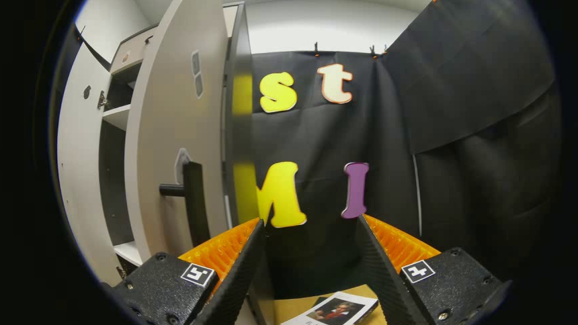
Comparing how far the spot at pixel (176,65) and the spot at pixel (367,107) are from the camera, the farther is the spot at pixel (367,107).
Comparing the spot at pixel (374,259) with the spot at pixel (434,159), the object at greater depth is the spot at pixel (434,159).
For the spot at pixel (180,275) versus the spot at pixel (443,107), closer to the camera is the spot at pixel (180,275).
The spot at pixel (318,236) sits 32.4 inches from the camera.
